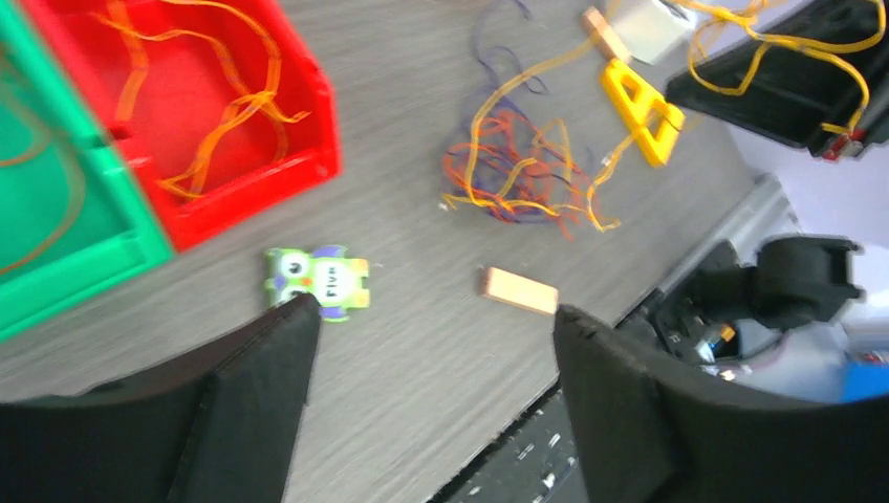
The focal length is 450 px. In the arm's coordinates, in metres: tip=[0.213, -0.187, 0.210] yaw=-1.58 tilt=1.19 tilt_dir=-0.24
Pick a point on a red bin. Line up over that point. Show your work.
Red bin: at (254, 157)
Spot straight below the gripper: (301, 342)
Gap right in the image ~ -0.044 m
Gap up in the image ~ 0.129 m
Image right, in the arm's axes = (cos(yaw), sin(yaw)) = (cos(-1.58), sin(-1.58)) = (-0.009, -1.000)
Image up, in the arm's axes = (-sin(yaw), cos(yaw)) = (1.000, -0.009)
Move = gap right * image right + gap up * image up = -0.044 * (-0.009, -1.000) + 0.129 * (1.000, -0.009) = (0.129, 0.043) m
Target = tip + move = (0.213, -0.187) + (0.129, 0.043) = (0.342, -0.144) m
Length of the move = sqrt(0.129**2 + 0.043**2) = 0.136 m
Lined up before the move (within 0.02 m)? 0.136 >= 0.02, so no
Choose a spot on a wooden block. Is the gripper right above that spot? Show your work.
Wooden block: at (511, 288)
Spot straight below the gripper: (301, 342)
Gap right in the image ~ 0.174 m
Gap up in the image ~ 0.051 m
Image right, in the arm's axes = (cos(yaw), sin(yaw)) = (cos(-1.58), sin(-1.58)) = (-0.009, -1.000)
Image up, in the arm's axes = (-sin(yaw), cos(yaw)) = (1.000, -0.009)
Move = gap right * image right + gap up * image up = 0.174 * (-0.009, -1.000) + 0.051 * (1.000, -0.009) = (0.049, -0.174) m
Target = tip + move = (0.213, -0.187) + (0.049, -0.174) = (0.262, -0.361) m
Length of the move = sqrt(0.049**2 + (-0.174)**2) = 0.181 m
Lined up (within 0.02 m)? 0.181 >= 0.02, so no
